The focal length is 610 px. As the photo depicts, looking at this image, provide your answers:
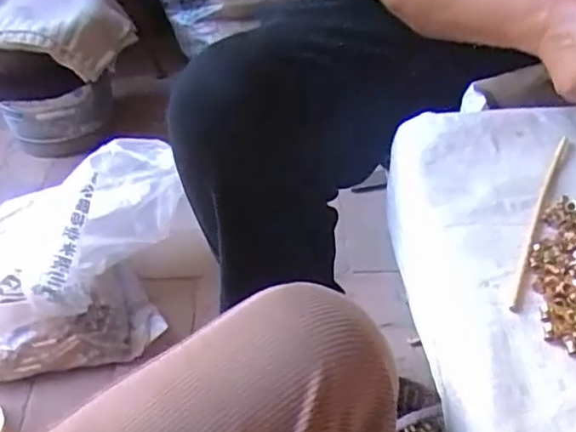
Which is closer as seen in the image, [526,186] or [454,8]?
[526,186]

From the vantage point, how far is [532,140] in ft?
1.879

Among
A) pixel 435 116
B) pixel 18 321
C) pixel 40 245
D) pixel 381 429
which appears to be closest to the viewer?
pixel 381 429

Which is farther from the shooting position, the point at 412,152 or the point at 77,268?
the point at 77,268

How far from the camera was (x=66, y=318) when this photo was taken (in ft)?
2.789

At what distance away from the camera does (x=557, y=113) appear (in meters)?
0.593

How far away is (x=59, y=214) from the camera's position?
991 millimetres

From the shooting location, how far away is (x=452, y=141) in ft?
1.829

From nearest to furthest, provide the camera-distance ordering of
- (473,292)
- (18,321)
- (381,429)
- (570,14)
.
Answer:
(381,429) → (473,292) → (570,14) → (18,321)

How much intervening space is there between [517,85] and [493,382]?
0.395 metres

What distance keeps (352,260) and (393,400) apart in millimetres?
742

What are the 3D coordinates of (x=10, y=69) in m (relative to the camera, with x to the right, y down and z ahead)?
(-0.508, -0.269, 1.109)

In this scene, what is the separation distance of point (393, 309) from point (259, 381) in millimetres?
626

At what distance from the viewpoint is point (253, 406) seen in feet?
1.102

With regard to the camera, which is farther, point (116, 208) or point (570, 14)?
point (116, 208)

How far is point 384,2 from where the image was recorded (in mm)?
633

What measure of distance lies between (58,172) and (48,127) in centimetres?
11.1

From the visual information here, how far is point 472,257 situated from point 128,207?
617 mm

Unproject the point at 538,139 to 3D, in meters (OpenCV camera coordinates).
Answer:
(0.232, -0.070, 0.572)

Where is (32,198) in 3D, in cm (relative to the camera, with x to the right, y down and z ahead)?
(-42.7, -2.9, 100.9)

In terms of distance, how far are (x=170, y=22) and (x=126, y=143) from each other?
1.844ft

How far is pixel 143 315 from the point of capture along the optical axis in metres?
0.949

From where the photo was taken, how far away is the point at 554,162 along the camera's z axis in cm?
54.9
